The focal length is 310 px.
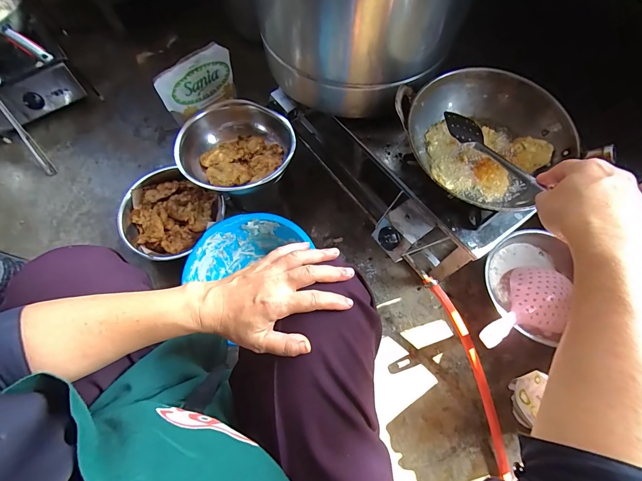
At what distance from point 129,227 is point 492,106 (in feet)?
2.897

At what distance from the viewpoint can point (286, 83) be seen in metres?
0.719

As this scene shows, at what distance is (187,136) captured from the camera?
0.738m

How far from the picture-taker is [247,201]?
2.878ft

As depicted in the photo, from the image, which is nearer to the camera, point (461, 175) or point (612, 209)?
point (612, 209)

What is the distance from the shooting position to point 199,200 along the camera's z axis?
0.827m

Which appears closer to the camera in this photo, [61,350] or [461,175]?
[61,350]

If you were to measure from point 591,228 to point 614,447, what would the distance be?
14.1cm

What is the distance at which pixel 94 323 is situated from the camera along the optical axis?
0.295 meters

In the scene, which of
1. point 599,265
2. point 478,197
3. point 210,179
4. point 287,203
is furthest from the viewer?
point 287,203

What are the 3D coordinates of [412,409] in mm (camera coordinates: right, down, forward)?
(195, 358, 666)

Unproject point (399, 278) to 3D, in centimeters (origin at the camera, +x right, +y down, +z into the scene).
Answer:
(19.4, 9.4, 77.2)

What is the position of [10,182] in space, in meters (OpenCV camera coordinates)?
(-0.909, -0.169, 0.916)

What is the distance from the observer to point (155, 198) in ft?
2.657

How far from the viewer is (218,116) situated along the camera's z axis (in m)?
0.763

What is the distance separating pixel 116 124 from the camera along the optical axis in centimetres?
101.1

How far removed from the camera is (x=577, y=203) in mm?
252

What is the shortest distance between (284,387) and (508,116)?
2.168ft

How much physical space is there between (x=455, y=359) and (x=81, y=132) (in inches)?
48.77

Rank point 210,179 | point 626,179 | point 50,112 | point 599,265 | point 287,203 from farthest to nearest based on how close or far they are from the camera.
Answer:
point 50,112 → point 287,203 → point 210,179 → point 626,179 → point 599,265

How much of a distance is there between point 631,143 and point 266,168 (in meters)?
1.062

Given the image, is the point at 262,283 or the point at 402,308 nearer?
the point at 262,283

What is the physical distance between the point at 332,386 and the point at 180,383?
0.700 feet
